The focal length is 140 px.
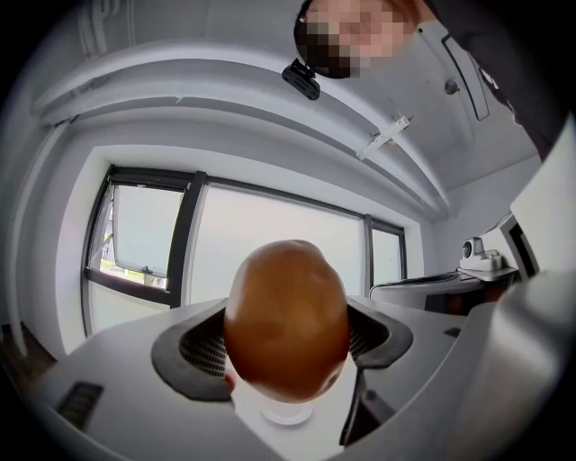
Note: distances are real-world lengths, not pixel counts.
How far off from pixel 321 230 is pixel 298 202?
35.0 cm

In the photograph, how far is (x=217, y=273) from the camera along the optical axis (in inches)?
34.09

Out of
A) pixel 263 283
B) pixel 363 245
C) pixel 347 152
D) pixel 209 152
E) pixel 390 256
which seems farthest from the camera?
pixel 390 256

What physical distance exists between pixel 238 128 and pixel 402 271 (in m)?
2.507

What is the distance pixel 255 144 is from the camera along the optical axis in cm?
76.3

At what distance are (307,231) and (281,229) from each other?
244 millimetres

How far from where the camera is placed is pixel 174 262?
2.268ft

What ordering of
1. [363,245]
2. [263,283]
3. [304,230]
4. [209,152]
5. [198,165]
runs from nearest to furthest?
[263,283], [209,152], [198,165], [304,230], [363,245]

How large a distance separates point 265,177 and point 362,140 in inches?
28.07

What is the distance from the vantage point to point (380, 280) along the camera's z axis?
1.404m

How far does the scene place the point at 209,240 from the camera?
88.5cm

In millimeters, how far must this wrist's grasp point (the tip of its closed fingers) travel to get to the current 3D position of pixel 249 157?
832

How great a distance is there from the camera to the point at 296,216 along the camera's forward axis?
1183 millimetres

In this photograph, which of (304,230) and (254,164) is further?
(304,230)

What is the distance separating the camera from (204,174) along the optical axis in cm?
85.9

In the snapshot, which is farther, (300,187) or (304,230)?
(304,230)

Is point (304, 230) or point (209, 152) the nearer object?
point (209, 152)

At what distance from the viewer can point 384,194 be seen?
1.211m

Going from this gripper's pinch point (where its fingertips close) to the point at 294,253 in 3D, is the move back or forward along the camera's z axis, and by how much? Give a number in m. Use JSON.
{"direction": "back", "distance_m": 0.031}

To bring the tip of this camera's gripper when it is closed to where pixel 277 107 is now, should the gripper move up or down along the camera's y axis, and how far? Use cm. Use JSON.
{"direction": "up", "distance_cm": 71.6}

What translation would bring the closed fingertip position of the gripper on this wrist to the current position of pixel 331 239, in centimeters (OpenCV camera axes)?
(41.9, 2.2, 117.1)

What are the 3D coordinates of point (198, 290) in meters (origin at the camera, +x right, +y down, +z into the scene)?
(-0.610, 0.405, 0.792)

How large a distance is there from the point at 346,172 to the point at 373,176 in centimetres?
34.1

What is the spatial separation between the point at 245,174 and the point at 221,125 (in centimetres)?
36.7

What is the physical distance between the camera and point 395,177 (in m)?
1.080

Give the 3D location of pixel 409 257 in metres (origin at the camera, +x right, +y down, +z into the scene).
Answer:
(1.757, 0.387, 1.567)

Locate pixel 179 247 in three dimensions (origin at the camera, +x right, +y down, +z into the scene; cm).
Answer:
(-67.9, 10.0, 72.2)
